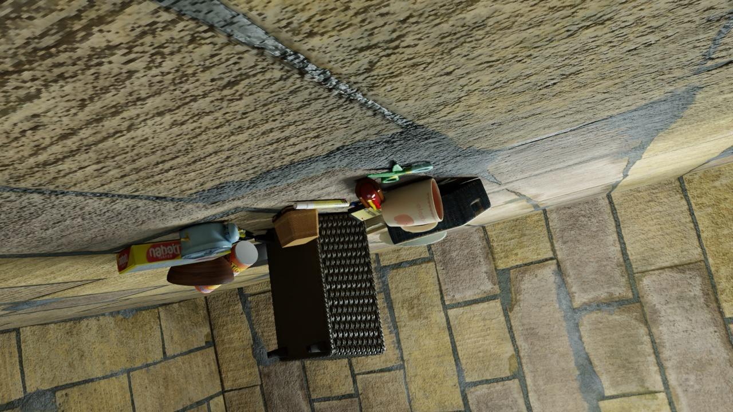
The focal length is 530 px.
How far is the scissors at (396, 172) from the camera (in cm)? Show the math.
Opposite edges: (367, 177), (433, 166)
True span parallel to the image plane: about 10.5 cm
Apparent span = sqrt((433 - 367)^2 + (177 - 166)^2) = 67 px
Depth = focal length * true span / apparent span = 530 * 10.5 / 67 = 83.1 cm
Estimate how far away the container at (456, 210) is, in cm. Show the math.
Opposite edges: (386, 228), (487, 193)
True span parallel to the image plane: about 22.7 cm
Apparent span = sqrt((487 - 386)^2 + (228 - 193)^2) = 107 px
Depth = focal length * true span / apparent span = 530 * 22.7 / 107 = 112.4 cm
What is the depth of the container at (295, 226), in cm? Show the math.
Opposite edges: (273, 226), (318, 226)
True span parallel to the image plane: about 8.5 cm
Apparent span = 318 - 273 = 45 px
Depth = focal length * true span / apparent span = 530 * 8.5 / 45 = 100.1 cm
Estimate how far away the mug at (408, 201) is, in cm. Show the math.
Opposite edges: (381, 214), (441, 198)
True span parallel to the image plane: about 11.8 cm
Apparent span = sqrt((441 - 381)^2 + (214 - 198)^2) = 62 px
Depth = focal length * true span / apparent span = 530 * 11.8 / 62 = 100.9 cm
